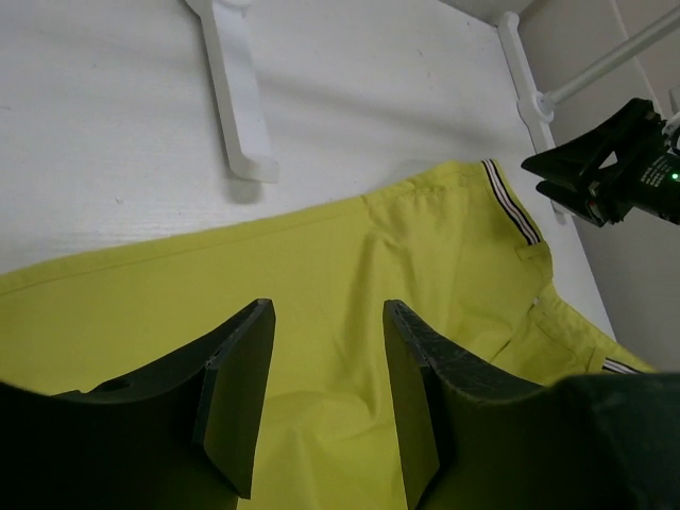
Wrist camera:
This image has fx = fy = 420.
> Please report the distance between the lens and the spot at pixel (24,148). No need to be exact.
24 centimetres
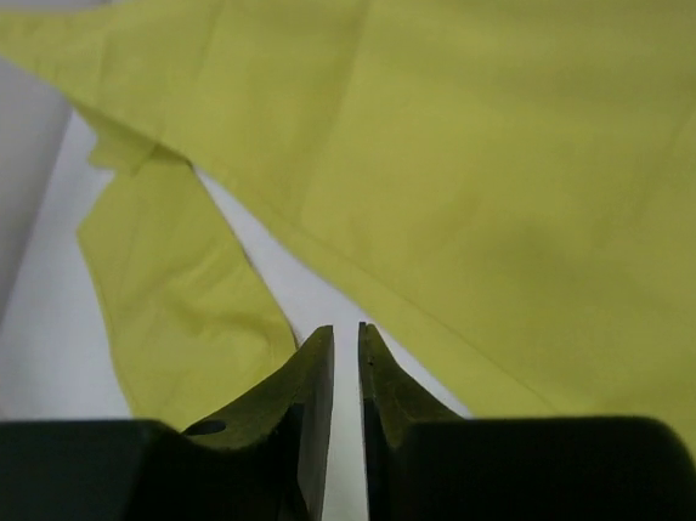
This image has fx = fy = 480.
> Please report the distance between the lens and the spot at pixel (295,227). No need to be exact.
34 centimetres
